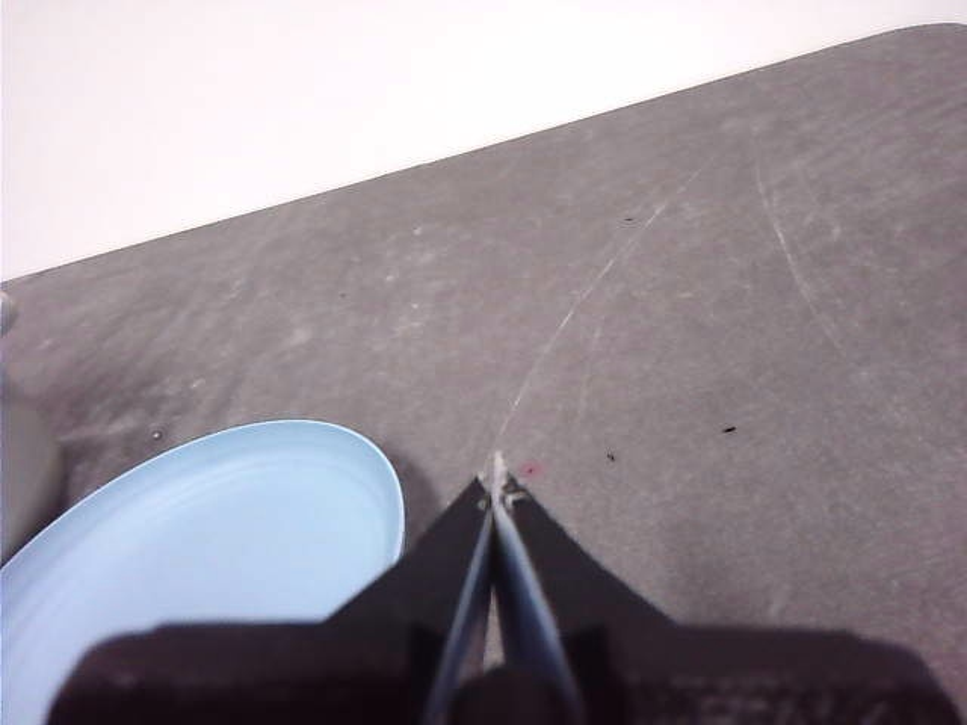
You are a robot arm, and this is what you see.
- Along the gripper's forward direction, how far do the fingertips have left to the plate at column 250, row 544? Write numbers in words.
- Fifteen centimetres
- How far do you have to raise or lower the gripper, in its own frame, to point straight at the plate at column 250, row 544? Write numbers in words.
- Twelve centimetres down
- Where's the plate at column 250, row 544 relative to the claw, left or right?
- Left
